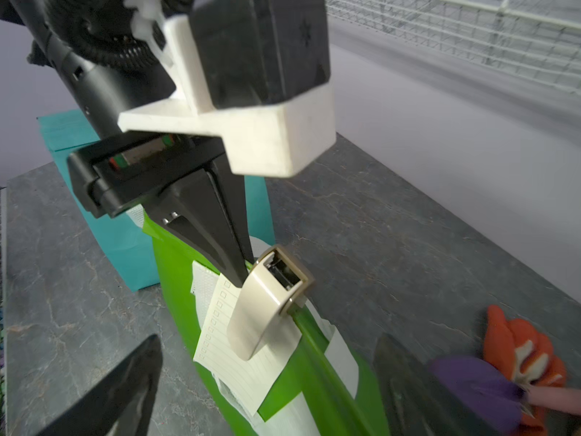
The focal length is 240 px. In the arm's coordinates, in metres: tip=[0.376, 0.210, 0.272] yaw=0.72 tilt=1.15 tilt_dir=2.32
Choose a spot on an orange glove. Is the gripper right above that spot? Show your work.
Orange glove: at (517, 350)
Spot straight below the gripper: (275, 377)
Offset right in the picture ≈ 0.295 m
Offset up in the picture ≈ 0.048 m
Picture right, in the arm's axes = (cos(yaw), sin(yaw)) = (cos(0.72), sin(0.72)) = (0.752, 0.659)
Picture up, in the arm's axes = (-sin(yaw), cos(yaw)) = (-0.659, 0.752)
Move = offset right × picture right + offset up × picture up = 0.295 × (0.752, 0.659) + 0.048 × (-0.659, 0.752) = (0.190, 0.231) m
Target = tip + move = (0.376, 0.210) + (0.190, 0.231) = (0.566, 0.441) m
Length of the move = √(0.190² + 0.231²) = 0.299 m
Lined up (within 0.02 m)? 0.299 ≥ 0.02, so no
